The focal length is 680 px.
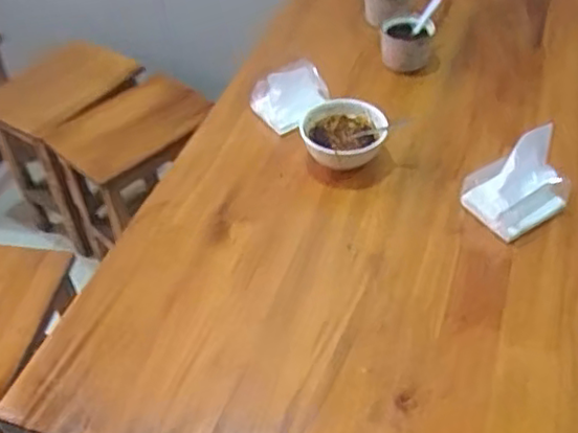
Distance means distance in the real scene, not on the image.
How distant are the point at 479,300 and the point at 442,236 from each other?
0.106 meters

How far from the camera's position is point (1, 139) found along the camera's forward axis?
1.700 meters

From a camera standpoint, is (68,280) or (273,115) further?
(68,280)

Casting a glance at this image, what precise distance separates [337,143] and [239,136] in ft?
0.524

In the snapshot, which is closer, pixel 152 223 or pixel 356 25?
pixel 152 223

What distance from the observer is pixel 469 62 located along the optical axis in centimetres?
106.1

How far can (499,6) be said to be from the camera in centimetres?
121.1

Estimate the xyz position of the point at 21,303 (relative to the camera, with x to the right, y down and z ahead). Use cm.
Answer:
(-46.6, 15.2, 118.9)

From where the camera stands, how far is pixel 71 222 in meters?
1.774

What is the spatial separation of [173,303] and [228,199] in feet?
0.558

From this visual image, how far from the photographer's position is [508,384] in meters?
0.695

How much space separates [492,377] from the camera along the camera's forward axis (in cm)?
69.9

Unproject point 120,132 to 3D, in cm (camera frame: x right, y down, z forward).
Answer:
(-36.2, -18.2, 146.7)

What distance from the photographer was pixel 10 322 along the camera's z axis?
1.166 metres

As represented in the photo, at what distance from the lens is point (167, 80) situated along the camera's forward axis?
1554 mm

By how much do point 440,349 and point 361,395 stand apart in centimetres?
10.2

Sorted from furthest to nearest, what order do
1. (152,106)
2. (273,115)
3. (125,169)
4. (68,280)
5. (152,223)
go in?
(152,106) → (125,169) → (68,280) → (273,115) → (152,223)

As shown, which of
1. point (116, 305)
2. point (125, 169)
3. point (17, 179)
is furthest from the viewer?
point (17, 179)

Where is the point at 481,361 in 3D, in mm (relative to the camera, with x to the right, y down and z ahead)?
(202, 153, 710)

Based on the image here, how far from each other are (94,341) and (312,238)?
282 mm

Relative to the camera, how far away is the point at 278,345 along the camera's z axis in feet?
2.425

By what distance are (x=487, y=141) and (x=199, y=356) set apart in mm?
506

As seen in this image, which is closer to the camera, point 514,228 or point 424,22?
point 514,228
